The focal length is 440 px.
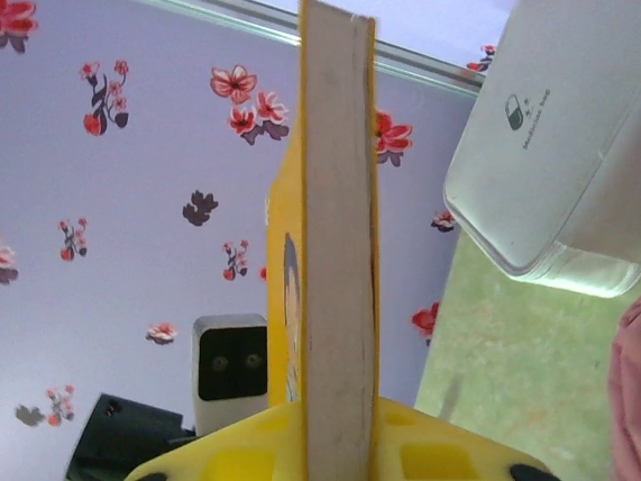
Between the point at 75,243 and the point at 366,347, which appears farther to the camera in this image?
the point at 75,243

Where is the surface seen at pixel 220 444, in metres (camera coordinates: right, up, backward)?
(-0.017, -0.034, -0.072)

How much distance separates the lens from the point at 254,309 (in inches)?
28.47

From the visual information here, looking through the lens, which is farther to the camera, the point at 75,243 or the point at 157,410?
the point at 75,243

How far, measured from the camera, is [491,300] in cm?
55.2

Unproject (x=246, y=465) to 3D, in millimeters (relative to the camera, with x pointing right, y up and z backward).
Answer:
(-12, -37, -71)

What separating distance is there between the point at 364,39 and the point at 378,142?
66.7cm

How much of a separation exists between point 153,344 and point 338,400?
705 mm

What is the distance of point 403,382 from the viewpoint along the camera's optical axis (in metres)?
0.778

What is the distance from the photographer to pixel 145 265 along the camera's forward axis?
2.254ft

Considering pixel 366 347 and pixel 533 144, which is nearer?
pixel 366 347

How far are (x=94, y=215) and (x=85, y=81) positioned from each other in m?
0.195

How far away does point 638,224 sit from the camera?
0.325 m

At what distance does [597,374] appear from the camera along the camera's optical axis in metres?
0.375

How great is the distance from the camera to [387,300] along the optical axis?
75.7 centimetres

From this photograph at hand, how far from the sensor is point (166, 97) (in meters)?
0.664

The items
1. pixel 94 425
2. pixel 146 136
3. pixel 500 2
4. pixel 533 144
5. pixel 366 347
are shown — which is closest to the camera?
pixel 366 347

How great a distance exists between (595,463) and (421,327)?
418 mm

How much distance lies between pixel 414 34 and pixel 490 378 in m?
0.479

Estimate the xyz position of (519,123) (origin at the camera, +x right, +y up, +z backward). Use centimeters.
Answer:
(18.5, 10.9, -40.3)

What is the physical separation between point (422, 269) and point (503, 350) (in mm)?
268

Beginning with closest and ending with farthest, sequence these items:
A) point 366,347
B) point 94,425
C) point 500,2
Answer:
point 366,347, point 94,425, point 500,2

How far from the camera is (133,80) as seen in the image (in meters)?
0.653
